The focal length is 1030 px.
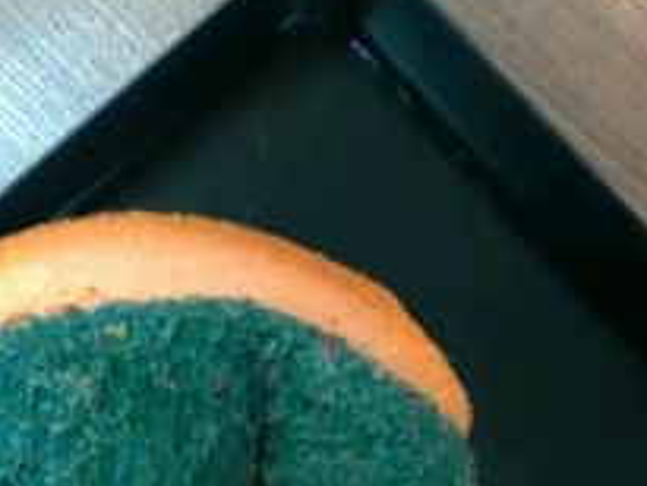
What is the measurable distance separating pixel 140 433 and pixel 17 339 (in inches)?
0.43

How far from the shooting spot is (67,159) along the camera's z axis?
25.4cm

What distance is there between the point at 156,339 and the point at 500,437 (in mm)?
230

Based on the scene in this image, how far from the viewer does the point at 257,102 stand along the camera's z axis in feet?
0.964

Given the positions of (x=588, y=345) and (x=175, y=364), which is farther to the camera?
(x=588, y=345)

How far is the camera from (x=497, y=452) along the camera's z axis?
0.286m

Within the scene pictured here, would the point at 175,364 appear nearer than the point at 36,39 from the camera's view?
Yes

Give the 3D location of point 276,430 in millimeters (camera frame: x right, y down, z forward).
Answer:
(-4, 14, 77)

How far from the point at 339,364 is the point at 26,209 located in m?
0.200

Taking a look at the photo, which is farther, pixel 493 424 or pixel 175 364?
pixel 493 424

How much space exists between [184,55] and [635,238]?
12.0 cm

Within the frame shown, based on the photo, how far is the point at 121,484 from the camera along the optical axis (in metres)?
0.071

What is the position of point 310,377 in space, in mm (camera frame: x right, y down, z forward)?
(-1, 10, 75)

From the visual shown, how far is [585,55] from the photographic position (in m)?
0.313

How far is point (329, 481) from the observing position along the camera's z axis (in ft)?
0.266

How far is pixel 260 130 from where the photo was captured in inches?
11.54

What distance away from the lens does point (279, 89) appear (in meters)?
0.295

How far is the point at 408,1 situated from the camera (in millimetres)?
269

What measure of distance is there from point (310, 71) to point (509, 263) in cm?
7.7

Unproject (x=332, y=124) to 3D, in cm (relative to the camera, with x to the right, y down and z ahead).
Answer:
(0.2, -3.3, 29.6)
